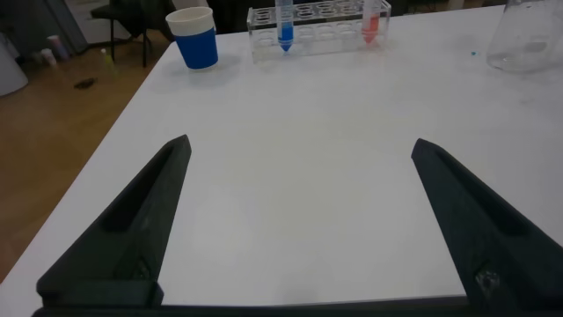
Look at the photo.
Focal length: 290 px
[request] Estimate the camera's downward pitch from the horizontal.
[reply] 44°.
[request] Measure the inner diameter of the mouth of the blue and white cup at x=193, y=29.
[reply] 2.5 inches.
